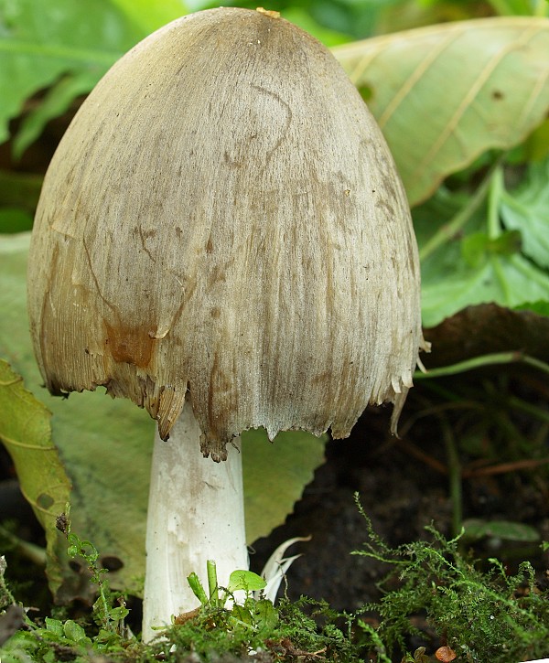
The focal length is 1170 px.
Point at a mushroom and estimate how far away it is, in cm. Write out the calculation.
Position in the image: (225, 264)
Edge pixels: (188, 607), (234, 8)
Apparent size = √((234 − 188)² + (607 − 8)²) = 601 px
Real size ≈ 8.6 cm
Distance from the camera = focal length × real size ÷ apparent size = 1170 × 8.6 ÷ 601 = 16.7 cm
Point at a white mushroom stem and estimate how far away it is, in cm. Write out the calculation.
Position in the image: (190, 521)
Edge pixels: (148, 640), (188, 402)
Apparent size = √((188 − 148)² + (640 − 402)²) = 241 px
Real size ≈ 3.9 cm
Distance from the camera = focal length × real size ÷ apparent size = 1170 × 3.9 ÷ 241 = 18.9 cm
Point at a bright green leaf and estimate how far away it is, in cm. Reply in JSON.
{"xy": [245, 582], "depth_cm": 17.9}
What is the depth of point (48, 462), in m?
0.20
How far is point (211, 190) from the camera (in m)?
0.17
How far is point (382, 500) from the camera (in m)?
0.24
